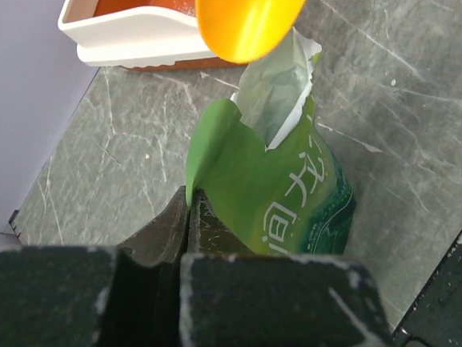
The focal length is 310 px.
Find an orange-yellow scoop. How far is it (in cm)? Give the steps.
Location: (249, 2)
Opposite edges: (196, 12), (299, 12)
Apparent span = 299 - 196 = 103 px
Actual span ~ 5.5 cm
Distance from the camera = focal length * actual span / apparent span = 310 * 5.5 / 103 = 16.6 cm
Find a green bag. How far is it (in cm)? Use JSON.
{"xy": [272, 180], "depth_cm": 17.4}
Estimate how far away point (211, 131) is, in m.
0.133
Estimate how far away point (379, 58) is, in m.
0.405
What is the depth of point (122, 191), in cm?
58.4
